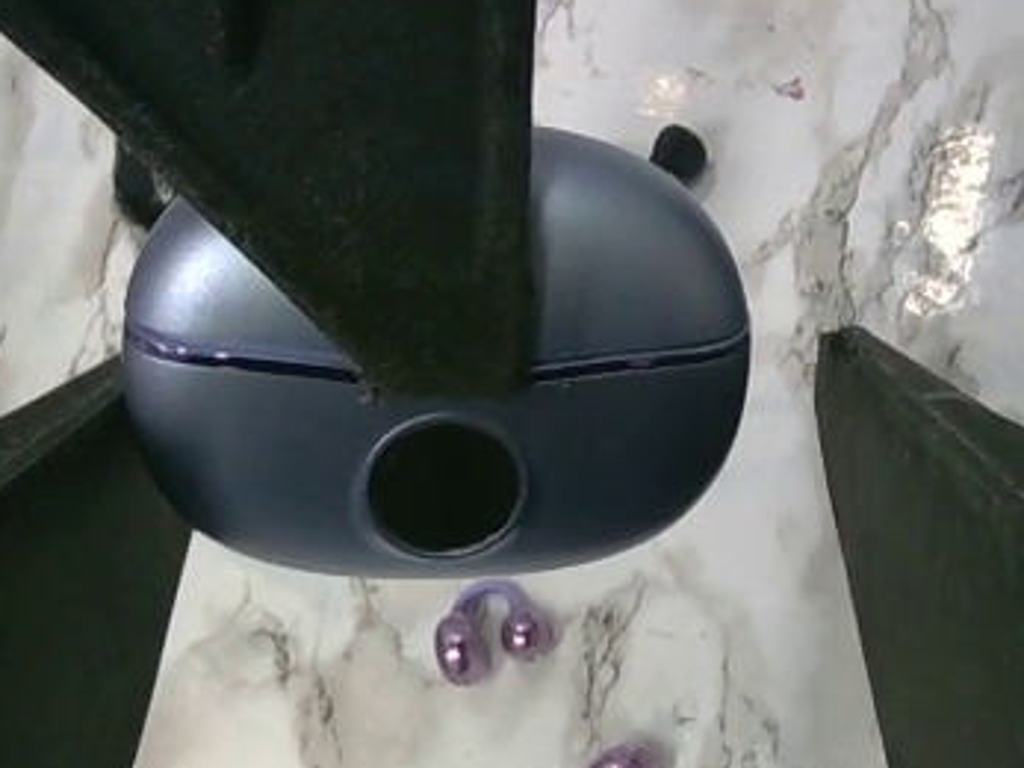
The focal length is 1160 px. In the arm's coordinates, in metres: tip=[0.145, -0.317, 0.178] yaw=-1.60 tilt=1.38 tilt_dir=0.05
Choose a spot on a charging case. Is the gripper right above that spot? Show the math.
Charging case: at (308, 471)
Where the gripper would land: (513, 357)
Gap right in the picture ≈ -0.003 m
Gap up in the picture ≈ -0.023 m
Picture right, in the arm's axes = (cos(yaw), sin(yaw)) = (cos(-1.60), sin(-1.60)) = (-0.029, -1.000)
Picture up, in the arm's axes = (-sin(yaw), cos(yaw)) = (1.000, -0.029)
Move = gap right * picture right + gap up * picture up = -0.003 * (-0.029, -1.000) + (-0.023) * (1.000, -0.029) = (-0.023, 0.004) m
Goal = tip + move = (0.145, -0.317) + (-0.023, 0.004) = (0.122, -0.313) m
Distance to move = sqrt((-0.023)^2 + 0.004^2) = 0.023 m
Lined up (within 0.02 m)? 0.023 >= 0.02, so no
